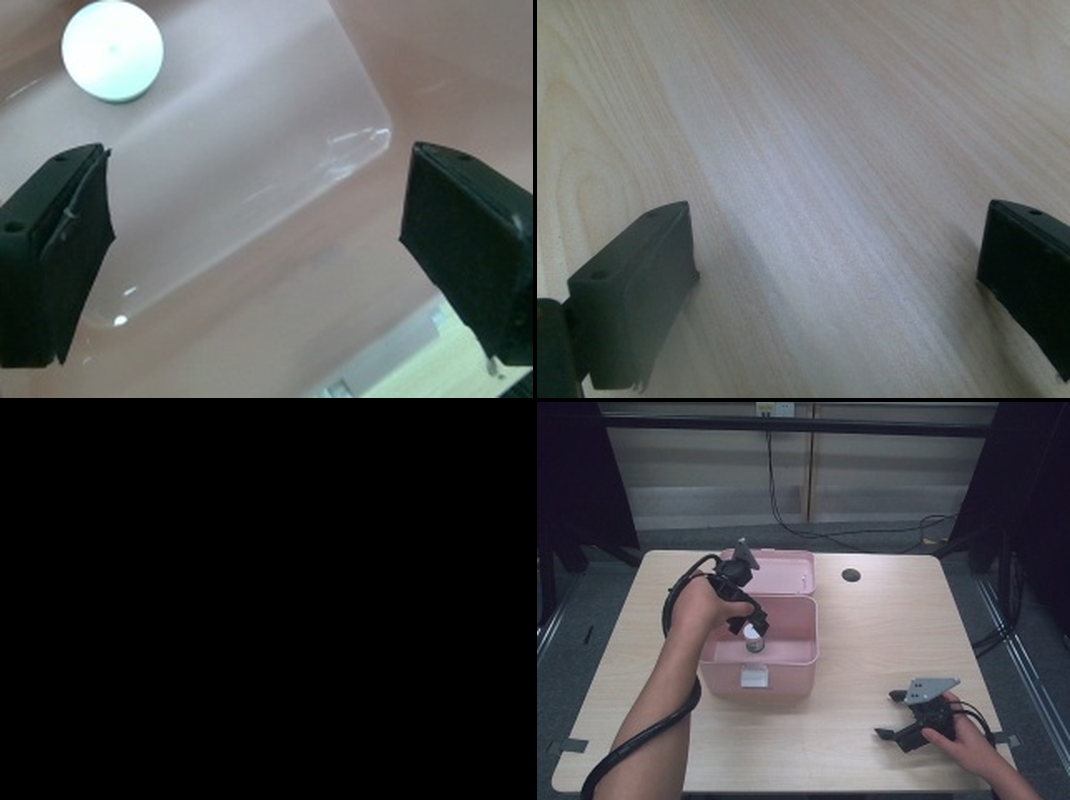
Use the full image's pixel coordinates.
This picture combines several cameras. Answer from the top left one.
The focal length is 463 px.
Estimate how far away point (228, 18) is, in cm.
24.6
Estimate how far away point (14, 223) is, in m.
0.069
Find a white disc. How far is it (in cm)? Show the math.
Location: (114, 51)
Opposite edges: (62, 51), (162, 51)
Span in pixels = 162 - 62 = 100 px
True span ≈ 3.9 cm
Depth = focal length * true span / span in pixels = 463 * 3.9 / 100 = 18.1 cm
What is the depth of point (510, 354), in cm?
7.3
